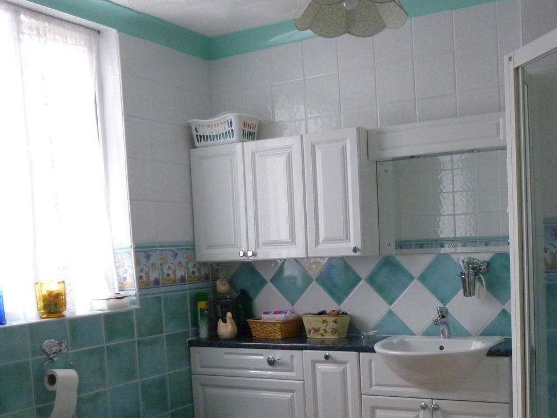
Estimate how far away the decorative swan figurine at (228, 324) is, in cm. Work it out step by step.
Edges: (228, 311), (228, 340)
True size ≈ 14.9 cm
Size in the image = 340 − 311 = 29 px
Focal length ≈ 660 px
Depth = focal length × true size ÷ size in the image = 660 × 14.9 ÷ 29 = 339.1 cm
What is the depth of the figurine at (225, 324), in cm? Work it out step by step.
Edges: (228, 311), (228, 339)
True size ≈ 14.9 cm
Size in the image = 339 − 311 = 28 px
Depth = focal length × true size ÷ size in the image = 660 × 14.9 ÷ 28 = 351.2 cm
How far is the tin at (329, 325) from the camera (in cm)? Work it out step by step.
Edges: (303, 326), (349, 327)
True size ≈ 23.7 cm
Size in the image = √((349 − 303)² + (327 − 326)²) = 46 px
Depth = focal length × true size ÷ size in the image = 660 × 23.7 ÷ 46 = 340.0 cm
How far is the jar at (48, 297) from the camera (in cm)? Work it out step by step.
Edges: (50, 281), (50, 318)
True size ≈ 16.3 cm
Size in the image = 318 − 281 = 37 px
Depth = focal length × true size ÷ size in the image = 660 × 16.3 ÷ 37 = 290.8 cm
